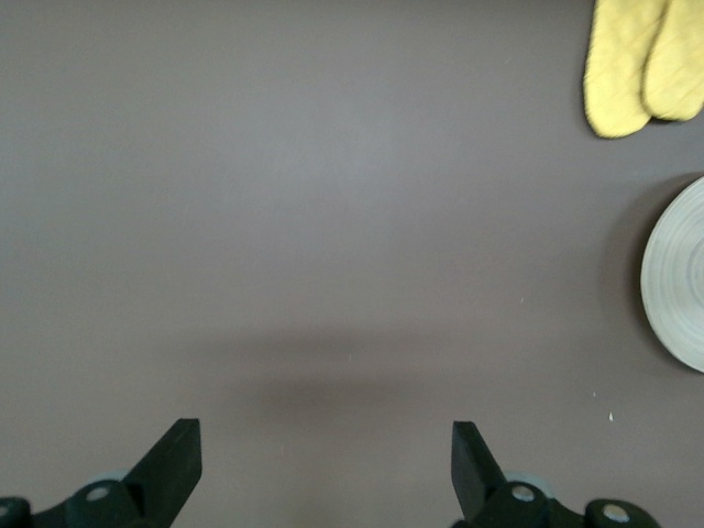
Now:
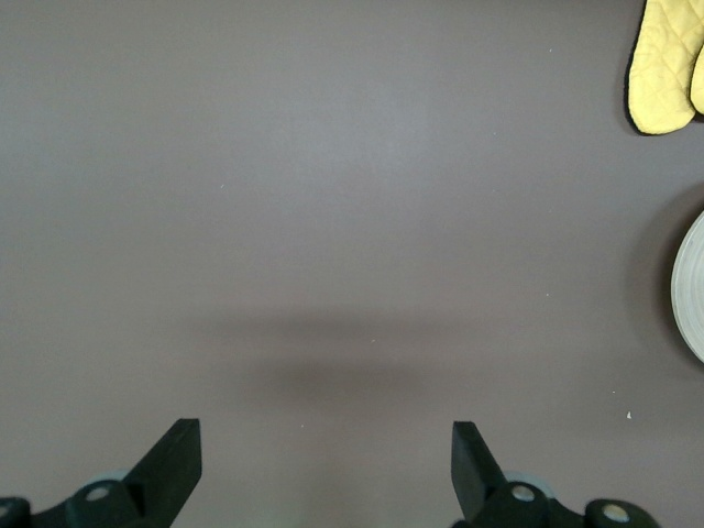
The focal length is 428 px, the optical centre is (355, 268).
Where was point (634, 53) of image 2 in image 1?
[587, 60]
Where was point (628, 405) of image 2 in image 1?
[610, 406]
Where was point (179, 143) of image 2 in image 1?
[142, 166]
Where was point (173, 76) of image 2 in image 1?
[132, 99]
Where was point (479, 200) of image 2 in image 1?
[447, 209]
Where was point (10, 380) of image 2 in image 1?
out of view
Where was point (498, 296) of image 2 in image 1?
[473, 304]
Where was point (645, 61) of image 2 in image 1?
[598, 67]
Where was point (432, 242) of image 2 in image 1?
[404, 253]
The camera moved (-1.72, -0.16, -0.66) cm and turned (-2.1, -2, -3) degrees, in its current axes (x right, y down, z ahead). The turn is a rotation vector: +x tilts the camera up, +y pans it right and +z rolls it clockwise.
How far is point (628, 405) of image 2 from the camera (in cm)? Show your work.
In image 1: (610, 406)
Lens distortion: small
With the camera's turn undone = (610, 406) rotated by (2.1, 2, 3) degrees = (620, 405)
Parallax in x = 620 - 628 = -8 px, too small to triangulate
Depth by eye: about 62.3 cm
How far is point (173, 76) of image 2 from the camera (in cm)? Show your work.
In image 1: (132, 99)
Lens distortion: small
With the camera's turn undone = (132, 99) rotated by (2.1, 2, 3) degrees = (157, 73)
Parallax in x = 157 - 173 = -16 px
Pixels from centre = 157 - 355 = -198 px
Depth = (focal length * move right - pixels from centre * move ahead) / parallax = (428 * (-1.72) - (-198) * (-0.66)) / (-16) = (-736.16 - 130.68) / (-16) = -866.84 / (-16) = 54.2 cm
